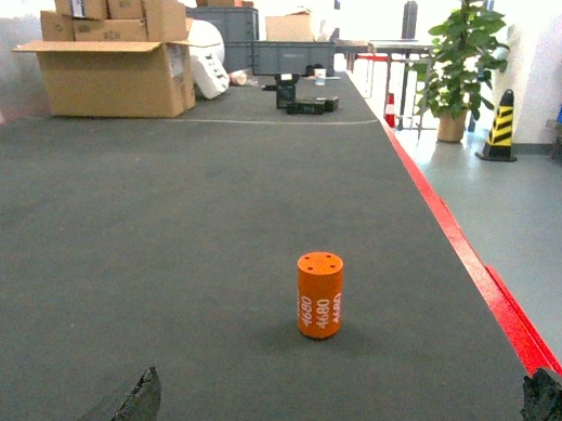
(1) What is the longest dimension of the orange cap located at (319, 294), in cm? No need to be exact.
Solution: 9 cm
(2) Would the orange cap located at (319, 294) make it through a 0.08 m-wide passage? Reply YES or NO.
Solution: YES
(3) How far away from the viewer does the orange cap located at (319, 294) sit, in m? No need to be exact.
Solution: 0.42 m
